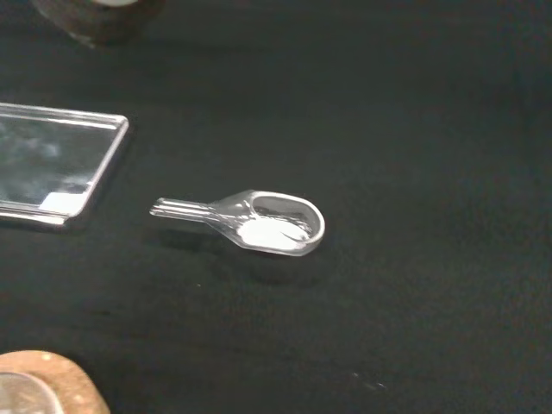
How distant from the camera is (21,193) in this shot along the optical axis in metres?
0.356

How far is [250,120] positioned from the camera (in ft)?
1.321

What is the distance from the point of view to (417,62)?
0.451 m

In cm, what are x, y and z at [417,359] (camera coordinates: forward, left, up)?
(27.2, -7.2, -7.8)

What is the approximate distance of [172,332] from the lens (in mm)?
285

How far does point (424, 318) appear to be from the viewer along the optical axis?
0.288 metres

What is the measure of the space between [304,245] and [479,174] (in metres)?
0.136

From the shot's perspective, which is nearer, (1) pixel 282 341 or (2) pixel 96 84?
(1) pixel 282 341

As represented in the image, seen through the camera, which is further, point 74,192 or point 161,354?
point 74,192

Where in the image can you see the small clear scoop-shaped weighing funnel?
(269, 223)

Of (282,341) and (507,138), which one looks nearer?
(282,341)

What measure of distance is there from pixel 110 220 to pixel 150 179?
0.041m

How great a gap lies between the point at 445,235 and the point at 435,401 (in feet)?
0.345

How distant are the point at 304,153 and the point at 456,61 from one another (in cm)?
17.3

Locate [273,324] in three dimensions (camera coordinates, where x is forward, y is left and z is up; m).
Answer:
(0.285, 0.003, -0.063)

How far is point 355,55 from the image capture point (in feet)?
1.503

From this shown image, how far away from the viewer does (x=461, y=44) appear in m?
0.468

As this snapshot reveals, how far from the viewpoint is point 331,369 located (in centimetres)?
26.9
